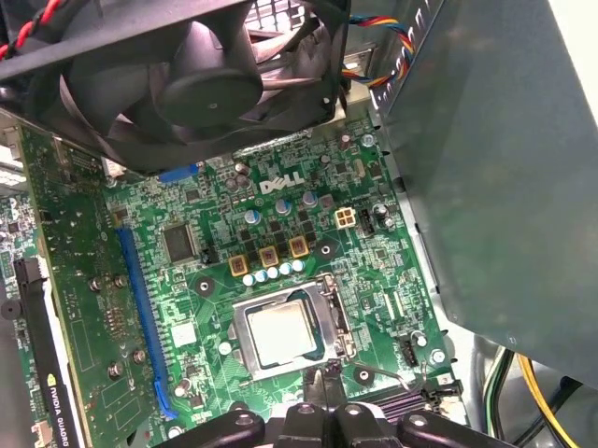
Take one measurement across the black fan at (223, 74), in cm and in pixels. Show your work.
Physical size ≈ 9.4 cm
Endpoints: (50, 126), (345, 39)
Size in pixels = √((345 - 50)² + (126 - 39)²) = 308 px
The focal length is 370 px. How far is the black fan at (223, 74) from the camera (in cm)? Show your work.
Distance from the camera = focal length · physical size / size in pixels = 370 · 9.4 / 308 = 11.3 cm
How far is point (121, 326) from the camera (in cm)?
18.7
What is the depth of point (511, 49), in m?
0.098
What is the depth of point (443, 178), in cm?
16.8
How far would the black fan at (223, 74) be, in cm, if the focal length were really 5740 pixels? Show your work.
Distance from the camera = focal length · physical size / size in pixels = 5740 · 9.4 / 308 = 175.2 cm
